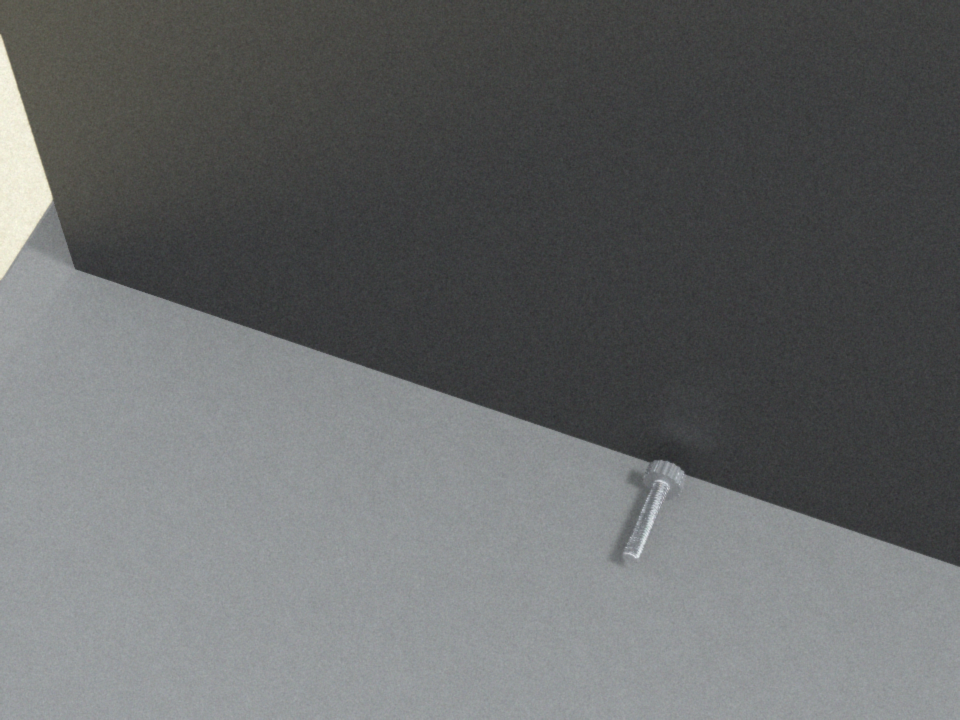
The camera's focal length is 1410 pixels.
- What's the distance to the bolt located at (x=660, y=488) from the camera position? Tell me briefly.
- Roughly 24.6 cm from the viewpoint.
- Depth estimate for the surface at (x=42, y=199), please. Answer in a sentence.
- It's about 114.1 cm away.
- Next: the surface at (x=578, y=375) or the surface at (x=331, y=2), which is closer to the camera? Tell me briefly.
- Should be the surface at (x=331, y=2).
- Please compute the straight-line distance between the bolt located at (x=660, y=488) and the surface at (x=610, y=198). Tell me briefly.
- Around 6.1 cm, point to point.
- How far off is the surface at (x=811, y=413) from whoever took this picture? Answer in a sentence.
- The depth is 22.8 cm.
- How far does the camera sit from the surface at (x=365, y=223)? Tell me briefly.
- Around 23.5 cm.
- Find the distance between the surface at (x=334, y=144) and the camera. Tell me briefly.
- Approximately 22.3 cm.
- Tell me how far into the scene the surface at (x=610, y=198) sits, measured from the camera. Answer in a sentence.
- It's about 20.8 cm away.
